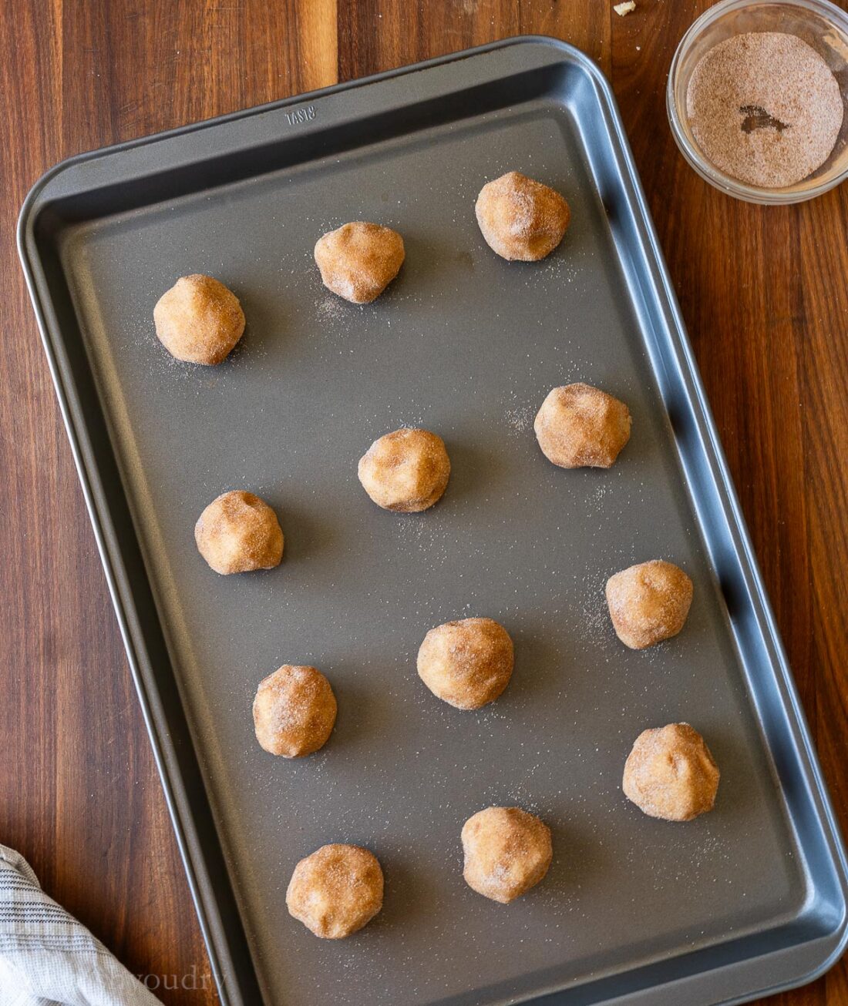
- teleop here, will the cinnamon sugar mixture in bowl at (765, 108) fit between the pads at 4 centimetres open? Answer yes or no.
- No
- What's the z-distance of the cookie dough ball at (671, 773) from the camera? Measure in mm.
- About 627 millimetres from the camera.
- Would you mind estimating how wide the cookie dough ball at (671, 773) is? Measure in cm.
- My estimate is 4.4 centimetres.
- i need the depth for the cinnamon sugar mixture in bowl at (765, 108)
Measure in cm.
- The depth is 67.5 centimetres.
